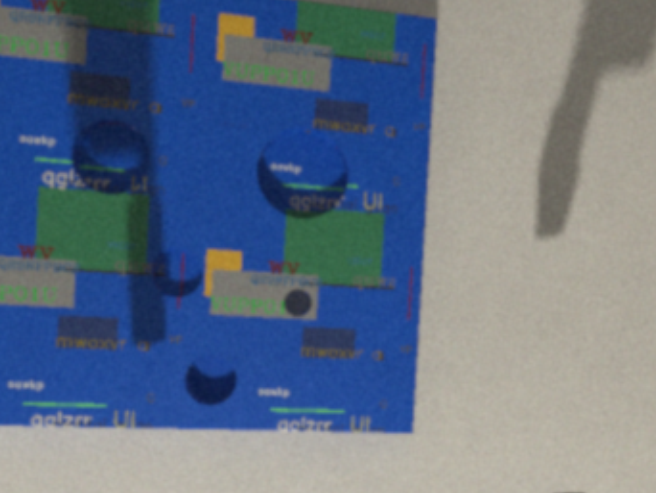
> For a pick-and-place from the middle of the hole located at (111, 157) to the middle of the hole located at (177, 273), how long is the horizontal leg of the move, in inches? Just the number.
1.5
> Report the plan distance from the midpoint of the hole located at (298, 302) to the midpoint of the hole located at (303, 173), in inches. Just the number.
1.5
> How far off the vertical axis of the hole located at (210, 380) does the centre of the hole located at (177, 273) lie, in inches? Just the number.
1.3
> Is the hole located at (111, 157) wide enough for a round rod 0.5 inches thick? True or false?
True.
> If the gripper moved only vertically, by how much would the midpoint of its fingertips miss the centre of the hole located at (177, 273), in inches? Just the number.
2.8
